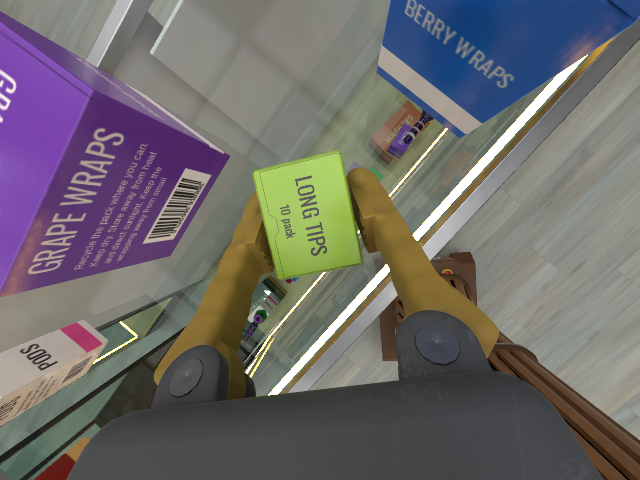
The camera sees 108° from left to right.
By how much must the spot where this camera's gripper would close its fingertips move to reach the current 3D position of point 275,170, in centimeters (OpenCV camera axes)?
(-1.5, -0.9, -3.5)

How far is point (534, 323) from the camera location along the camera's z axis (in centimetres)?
121.9

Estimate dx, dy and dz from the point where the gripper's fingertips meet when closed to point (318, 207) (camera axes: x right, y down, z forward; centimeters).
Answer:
(0.3, 0.7, -3.5)

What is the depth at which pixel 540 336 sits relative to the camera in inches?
48.15

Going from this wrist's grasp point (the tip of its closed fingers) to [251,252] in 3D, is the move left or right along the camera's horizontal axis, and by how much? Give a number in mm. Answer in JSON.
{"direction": "left", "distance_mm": 27}

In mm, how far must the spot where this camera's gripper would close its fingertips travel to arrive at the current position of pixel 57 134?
160

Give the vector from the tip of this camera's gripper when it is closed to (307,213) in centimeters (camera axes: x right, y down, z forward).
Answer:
(-0.2, 0.9, -3.4)

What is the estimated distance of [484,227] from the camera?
3.919ft

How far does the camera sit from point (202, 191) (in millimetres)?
287

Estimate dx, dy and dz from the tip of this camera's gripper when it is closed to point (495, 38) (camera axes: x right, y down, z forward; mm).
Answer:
(112, -104, 10)

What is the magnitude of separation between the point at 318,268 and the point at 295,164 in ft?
0.149

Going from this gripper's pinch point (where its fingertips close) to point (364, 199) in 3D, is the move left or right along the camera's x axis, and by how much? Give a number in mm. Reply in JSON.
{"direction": "right", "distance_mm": 24}

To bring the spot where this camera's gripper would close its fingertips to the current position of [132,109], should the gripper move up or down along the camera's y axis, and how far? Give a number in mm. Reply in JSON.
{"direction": "up", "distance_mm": 69}

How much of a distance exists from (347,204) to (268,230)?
0.036 metres

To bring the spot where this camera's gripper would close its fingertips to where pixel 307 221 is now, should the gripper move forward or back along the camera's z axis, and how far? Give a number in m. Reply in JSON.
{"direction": "back", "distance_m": 0.034}

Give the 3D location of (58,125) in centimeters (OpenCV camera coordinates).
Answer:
(-15.6, -6.8, 13.9)

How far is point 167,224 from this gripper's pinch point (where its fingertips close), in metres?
0.218

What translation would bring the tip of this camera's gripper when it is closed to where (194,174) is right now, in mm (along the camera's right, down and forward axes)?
(-133, -51, 120)

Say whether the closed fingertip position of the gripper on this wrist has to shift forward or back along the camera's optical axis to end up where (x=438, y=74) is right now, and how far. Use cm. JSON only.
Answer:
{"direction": "forward", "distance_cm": 6.6}

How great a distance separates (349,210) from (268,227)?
3.6 centimetres
